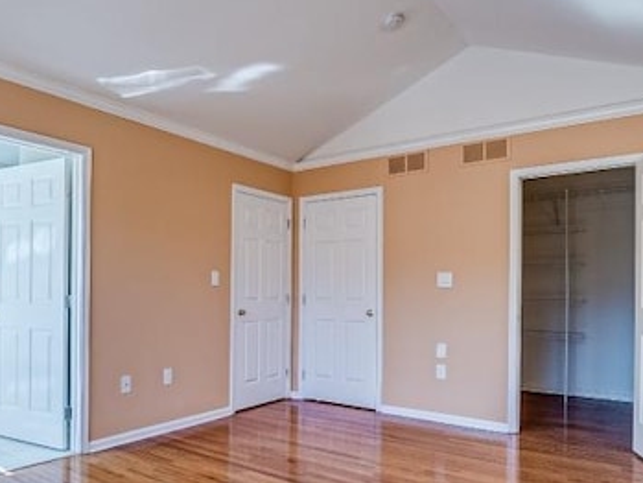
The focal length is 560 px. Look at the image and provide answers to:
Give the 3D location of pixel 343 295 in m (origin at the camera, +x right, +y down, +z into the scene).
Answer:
(0.19, 0.55, 5.53)

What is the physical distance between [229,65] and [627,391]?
17.0ft

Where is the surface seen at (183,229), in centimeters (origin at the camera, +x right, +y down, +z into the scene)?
(-117, -9, 459)

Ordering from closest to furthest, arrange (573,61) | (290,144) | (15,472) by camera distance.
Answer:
(15,472) → (573,61) → (290,144)

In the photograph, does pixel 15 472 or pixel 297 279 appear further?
pixel 297 279

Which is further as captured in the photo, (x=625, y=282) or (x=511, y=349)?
(x=625, y=282)

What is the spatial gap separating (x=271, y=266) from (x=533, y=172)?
2.46m

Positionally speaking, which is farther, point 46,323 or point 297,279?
point 297,279

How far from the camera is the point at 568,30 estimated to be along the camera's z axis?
396cm

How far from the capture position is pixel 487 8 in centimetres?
398

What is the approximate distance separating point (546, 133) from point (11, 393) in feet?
15.1

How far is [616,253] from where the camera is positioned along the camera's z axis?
6.32 meters

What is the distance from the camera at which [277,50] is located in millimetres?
4040

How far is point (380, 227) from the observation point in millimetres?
5357

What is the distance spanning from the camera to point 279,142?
17.8ft

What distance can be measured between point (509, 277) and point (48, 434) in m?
3.73

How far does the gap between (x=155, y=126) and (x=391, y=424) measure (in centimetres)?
314

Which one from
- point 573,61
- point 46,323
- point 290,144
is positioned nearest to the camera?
point 46,323

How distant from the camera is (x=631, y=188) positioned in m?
6.29

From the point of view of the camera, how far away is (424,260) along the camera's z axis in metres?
5.12

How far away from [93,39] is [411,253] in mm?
3151

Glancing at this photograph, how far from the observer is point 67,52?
132 inches

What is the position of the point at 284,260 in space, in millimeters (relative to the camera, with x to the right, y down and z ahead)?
(-403, 211, 5773)
